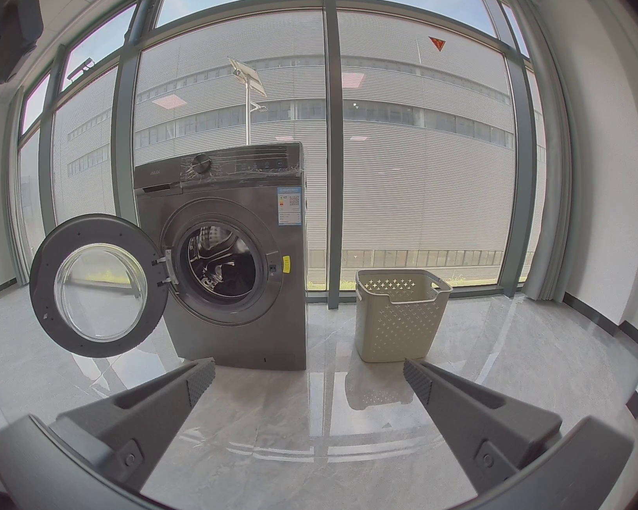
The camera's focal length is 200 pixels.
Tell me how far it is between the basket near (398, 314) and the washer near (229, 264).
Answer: 63.6 centimetres
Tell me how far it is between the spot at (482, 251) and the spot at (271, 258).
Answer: 155.4 centimetres
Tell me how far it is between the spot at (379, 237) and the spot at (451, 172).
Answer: 64.2 centimetres
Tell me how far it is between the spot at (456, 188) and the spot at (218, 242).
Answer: 141.0 centimetres
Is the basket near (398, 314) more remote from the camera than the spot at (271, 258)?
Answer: yes
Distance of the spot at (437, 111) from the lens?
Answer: 100.8 centimetres
